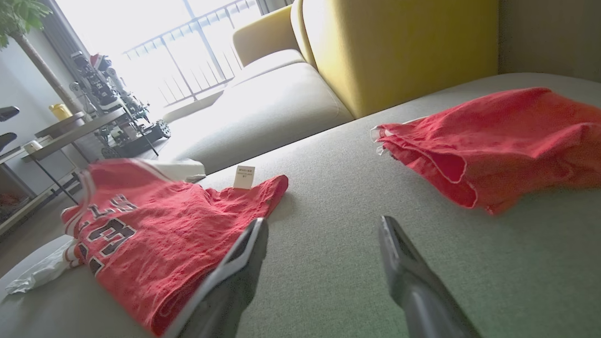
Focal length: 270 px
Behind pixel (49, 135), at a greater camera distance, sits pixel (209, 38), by 0.805 meters.
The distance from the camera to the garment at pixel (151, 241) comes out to 0.279 meters.
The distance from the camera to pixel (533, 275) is 0.153 meters.
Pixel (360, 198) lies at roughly 0.271 meters from the camera.
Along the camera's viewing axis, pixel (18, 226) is 2.091 meters out.
